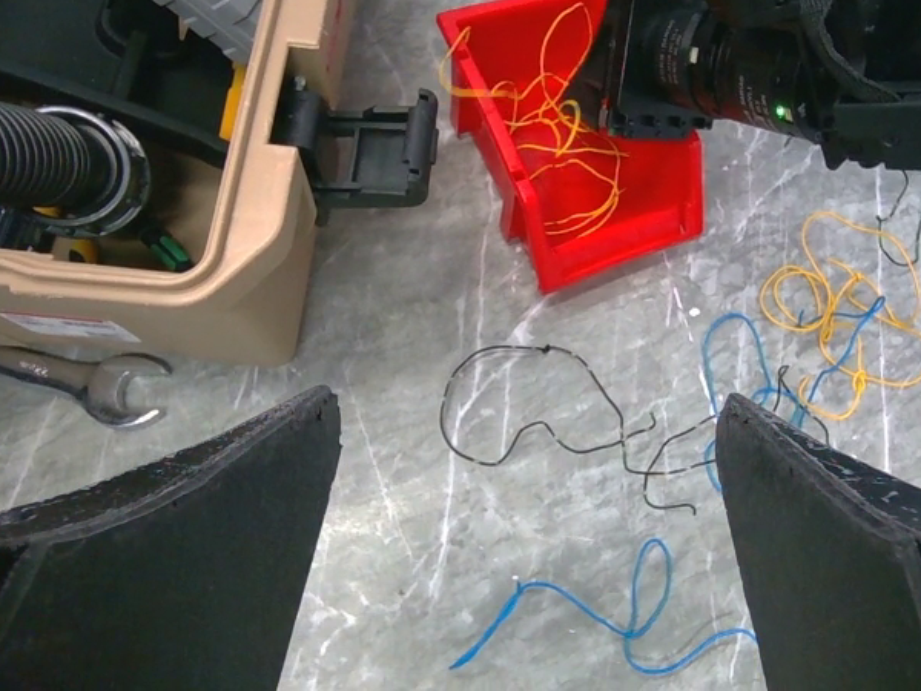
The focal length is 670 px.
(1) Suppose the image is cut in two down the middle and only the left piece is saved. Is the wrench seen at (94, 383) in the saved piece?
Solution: Yes.
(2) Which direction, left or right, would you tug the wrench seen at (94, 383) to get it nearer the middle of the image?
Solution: Right.
